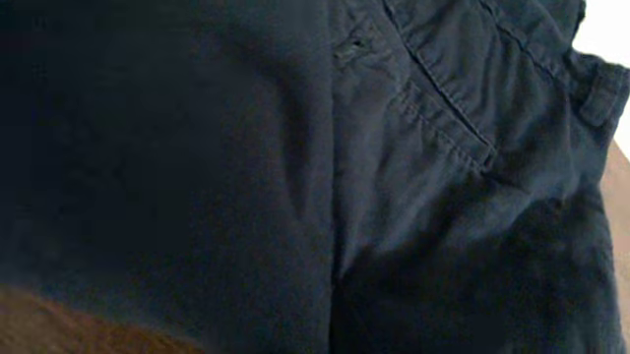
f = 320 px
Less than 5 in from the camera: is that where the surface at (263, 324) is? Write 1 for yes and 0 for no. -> 1
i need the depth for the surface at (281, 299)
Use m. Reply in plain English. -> The surface at (281, 299) sits 0.100 m from the camera.
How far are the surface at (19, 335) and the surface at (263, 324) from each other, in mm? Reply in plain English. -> From the surface at (19, 335) to the surface at (263, 324) it is 59 mm.
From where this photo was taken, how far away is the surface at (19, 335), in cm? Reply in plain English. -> The distance from the camera to the surface at (19, 335) is 7.7 cm.
